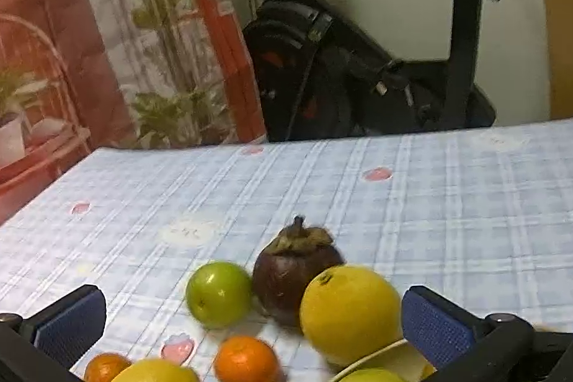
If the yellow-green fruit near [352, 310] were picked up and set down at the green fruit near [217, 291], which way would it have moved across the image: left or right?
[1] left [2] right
1
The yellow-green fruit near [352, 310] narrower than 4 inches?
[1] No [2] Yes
2
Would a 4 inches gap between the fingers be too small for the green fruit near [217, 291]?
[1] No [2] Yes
1
